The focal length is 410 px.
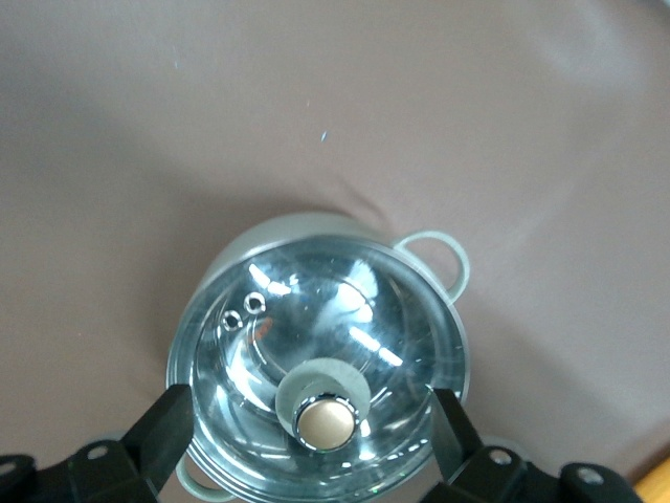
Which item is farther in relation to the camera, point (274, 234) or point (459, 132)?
point (459, 132)

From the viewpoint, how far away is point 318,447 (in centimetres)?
26.8

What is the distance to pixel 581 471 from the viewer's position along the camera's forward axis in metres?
0.098

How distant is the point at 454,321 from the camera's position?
12.36 inches

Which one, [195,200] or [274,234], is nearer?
[274,234]

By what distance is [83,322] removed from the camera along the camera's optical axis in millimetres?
419

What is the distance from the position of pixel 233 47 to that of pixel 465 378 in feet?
1.197

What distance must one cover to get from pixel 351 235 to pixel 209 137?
19.6cm

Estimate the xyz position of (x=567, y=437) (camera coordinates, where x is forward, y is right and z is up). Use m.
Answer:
(0.520, 0.297, -0.235)

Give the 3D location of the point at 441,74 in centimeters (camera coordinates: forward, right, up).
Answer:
(41.3, 10.5, 18.5)

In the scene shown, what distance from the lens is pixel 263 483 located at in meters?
0.341

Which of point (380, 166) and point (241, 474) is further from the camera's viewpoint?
point (380, 166)

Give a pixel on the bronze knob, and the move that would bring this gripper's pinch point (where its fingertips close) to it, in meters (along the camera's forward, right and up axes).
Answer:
(326, 421), offset (0.100, 0.002, -0.046)

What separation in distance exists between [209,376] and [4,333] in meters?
0.253

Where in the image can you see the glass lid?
(313,363)

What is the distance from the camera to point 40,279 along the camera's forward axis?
0.406 meters

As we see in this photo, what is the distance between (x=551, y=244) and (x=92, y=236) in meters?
0.494

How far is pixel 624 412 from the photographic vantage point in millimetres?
521

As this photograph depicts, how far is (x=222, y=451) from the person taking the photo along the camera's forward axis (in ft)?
1.098
